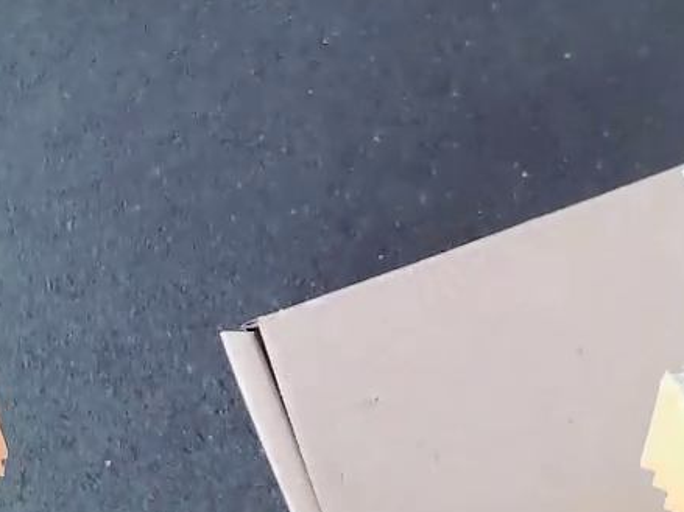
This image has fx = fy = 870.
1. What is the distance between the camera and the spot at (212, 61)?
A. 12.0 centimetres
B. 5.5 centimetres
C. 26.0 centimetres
C.
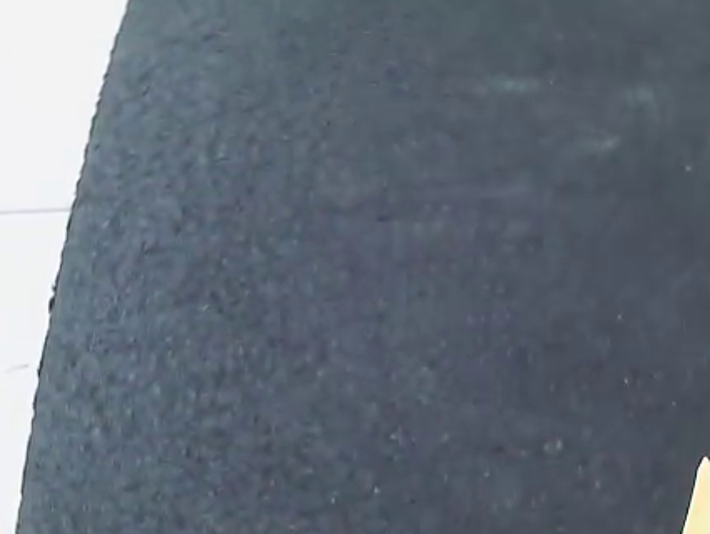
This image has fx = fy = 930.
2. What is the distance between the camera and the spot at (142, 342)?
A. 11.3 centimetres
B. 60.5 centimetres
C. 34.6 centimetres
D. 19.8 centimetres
C.
